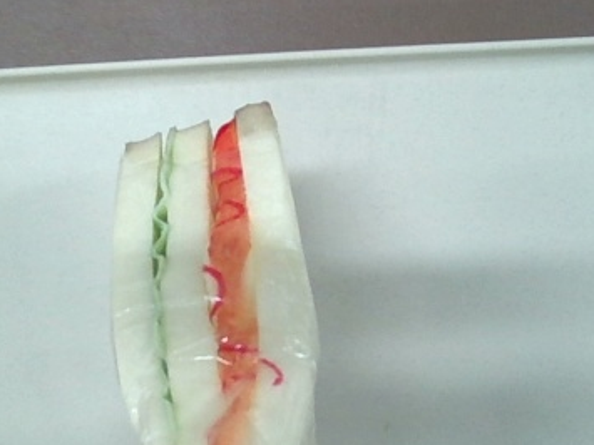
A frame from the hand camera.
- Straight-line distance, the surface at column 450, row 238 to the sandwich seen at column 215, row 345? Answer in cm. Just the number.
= 18.1
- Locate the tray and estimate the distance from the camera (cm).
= column 529, row 312, 30.6 cm
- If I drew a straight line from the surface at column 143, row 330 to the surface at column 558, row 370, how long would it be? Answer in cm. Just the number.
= 23.1
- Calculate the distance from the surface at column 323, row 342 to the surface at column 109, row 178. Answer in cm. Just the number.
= 12.4
